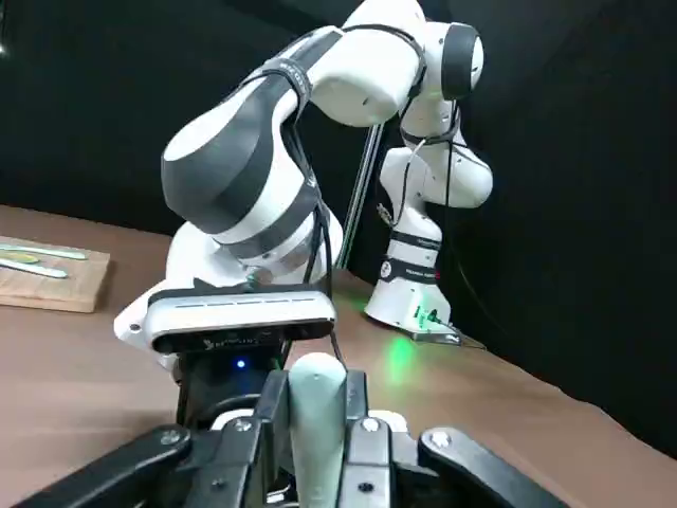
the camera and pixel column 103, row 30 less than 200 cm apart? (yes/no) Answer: Yes
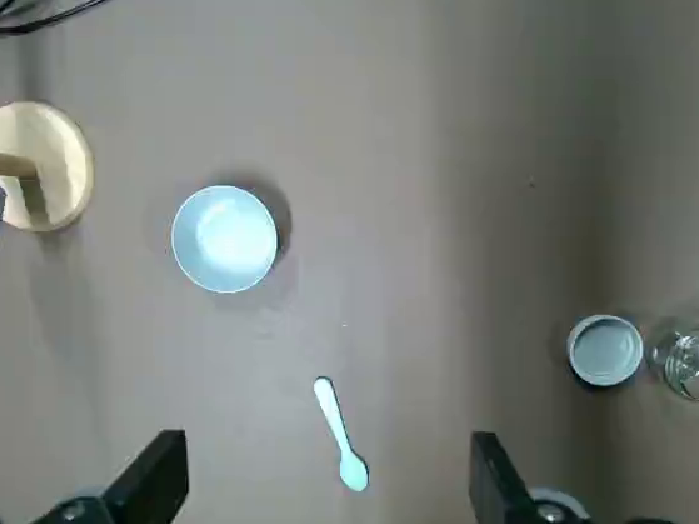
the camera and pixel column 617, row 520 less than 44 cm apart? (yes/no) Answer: No
